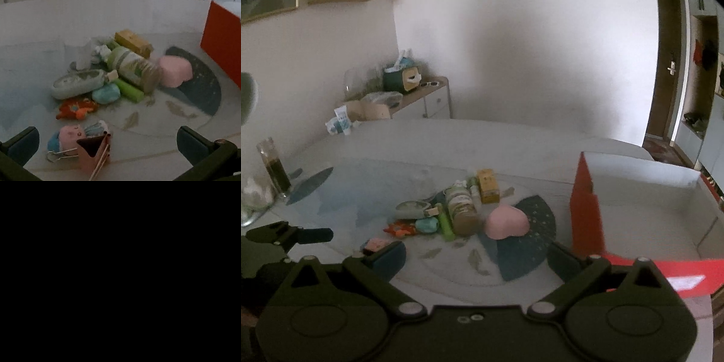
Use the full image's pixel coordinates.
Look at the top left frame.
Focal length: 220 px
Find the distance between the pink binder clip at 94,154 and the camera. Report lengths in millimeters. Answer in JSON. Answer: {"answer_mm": 192}
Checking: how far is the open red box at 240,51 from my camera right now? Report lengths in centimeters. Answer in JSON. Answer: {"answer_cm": 31}
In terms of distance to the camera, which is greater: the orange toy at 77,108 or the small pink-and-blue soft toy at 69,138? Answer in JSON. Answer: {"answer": "orange toy"}
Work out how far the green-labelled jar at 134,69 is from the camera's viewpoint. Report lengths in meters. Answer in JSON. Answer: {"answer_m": 0.30}
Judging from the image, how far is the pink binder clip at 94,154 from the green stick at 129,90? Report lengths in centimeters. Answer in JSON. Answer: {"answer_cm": 12}
